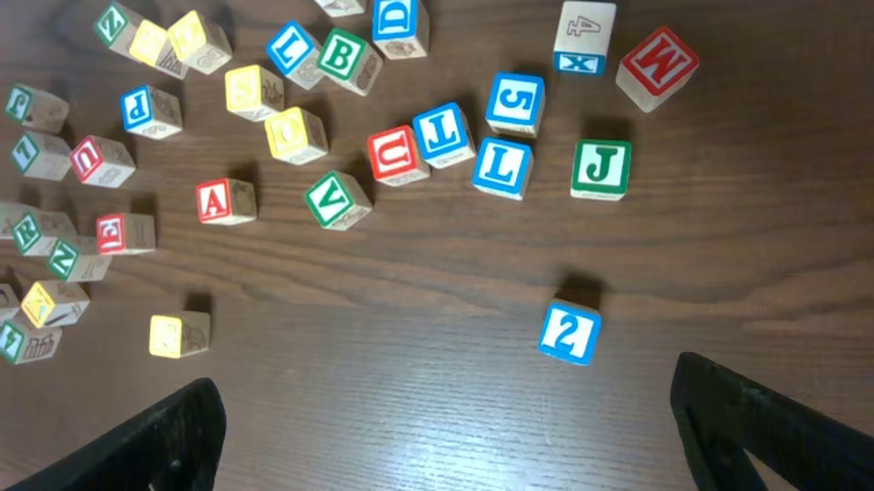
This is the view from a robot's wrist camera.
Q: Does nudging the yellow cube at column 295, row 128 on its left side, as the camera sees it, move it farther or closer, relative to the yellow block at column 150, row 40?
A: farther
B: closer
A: A
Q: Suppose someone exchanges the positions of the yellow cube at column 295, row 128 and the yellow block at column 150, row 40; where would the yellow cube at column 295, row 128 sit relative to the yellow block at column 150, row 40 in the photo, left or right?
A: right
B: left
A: B
